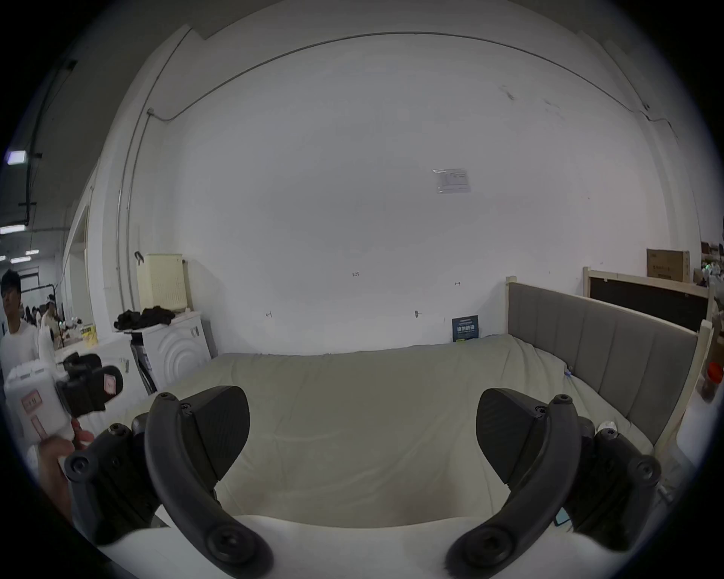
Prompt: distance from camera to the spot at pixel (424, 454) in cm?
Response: 45.0 centimetres

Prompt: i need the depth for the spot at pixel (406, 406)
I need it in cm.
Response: 67.3 centimetres

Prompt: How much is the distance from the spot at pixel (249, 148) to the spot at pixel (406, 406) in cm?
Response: 192.5 centimetres

